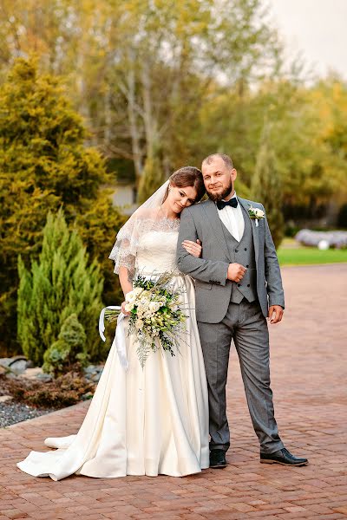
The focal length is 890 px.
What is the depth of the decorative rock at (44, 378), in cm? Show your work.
Opposite edges: (37, 376), (52, 379)
Real span ≈ 16.8 cm
Apparent span = √((52 − 37)² + (379 − 376)²) = 15 px
Distance from the camera = focal length × real span / apparent span = 890 × 16.8 / 15 = 996.8 cm
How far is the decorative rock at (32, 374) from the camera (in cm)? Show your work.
Opposite edges: (20, 374), (43, 373)
Real span ≈ 25.9 cm
Apparent span = √((43 − 20)² + (374 − 373)²) = 23 px
Distance from the camera = focal length × real span / apparent span = 890 × 25.9 / 23 = 1002.2 cm
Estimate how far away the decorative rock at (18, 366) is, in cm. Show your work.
Opposite edges: (9, 366), (27, 366)
Real span ≈ 20.1 cm
Apparent span = 27 − 9 = 18 px
Distance from the camera = focal length × real span / apparent span = 890 × 20.1 / 18 = 993.8 cm
